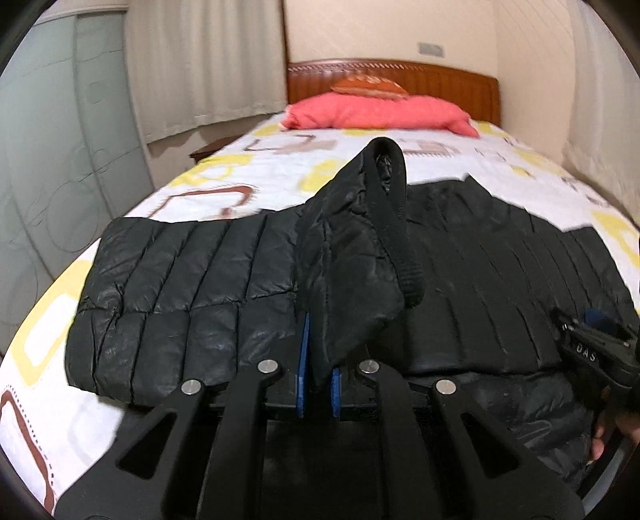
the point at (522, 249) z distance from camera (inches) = 8
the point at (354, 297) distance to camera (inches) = 3
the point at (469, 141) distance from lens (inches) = 28
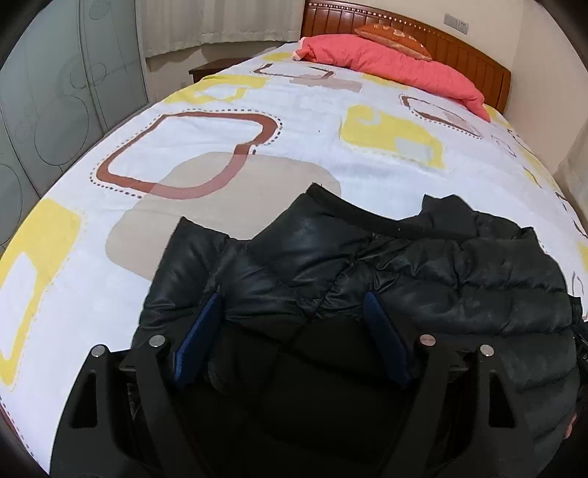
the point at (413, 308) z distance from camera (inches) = 4
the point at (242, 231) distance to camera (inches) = 7
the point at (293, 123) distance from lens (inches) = 11
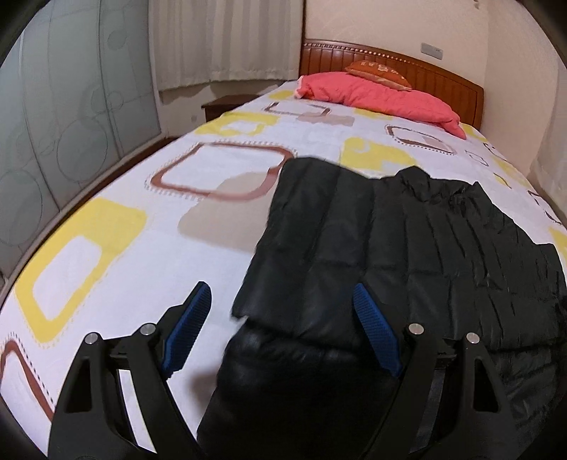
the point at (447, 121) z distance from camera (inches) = 28
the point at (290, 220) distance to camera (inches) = 7
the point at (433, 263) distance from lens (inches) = 6
